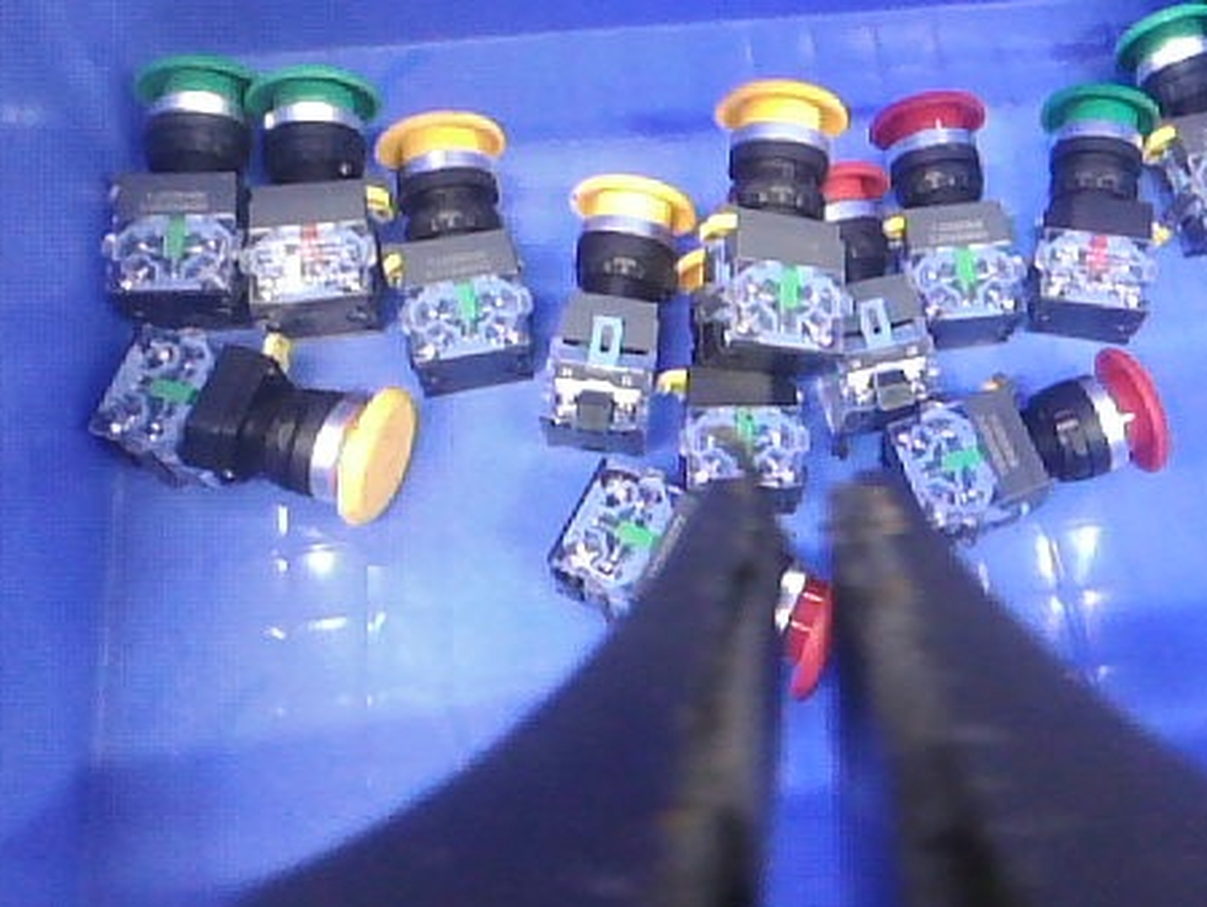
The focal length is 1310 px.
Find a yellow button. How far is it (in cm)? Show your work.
Position in the image: (382, 436)
Edges: (360, 520), (390, 387)
Apparent size = sqrt((390 - 360)^2 + (520 - 387)^2) = 136 px
Real size: about 3.6 cm
Depth = focal length * real size / apparent size = 1310 * 3.6 / 136 = 34.7 cm
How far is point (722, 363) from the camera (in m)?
0.372
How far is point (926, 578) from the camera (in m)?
0.102
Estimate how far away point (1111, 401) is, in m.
0.373
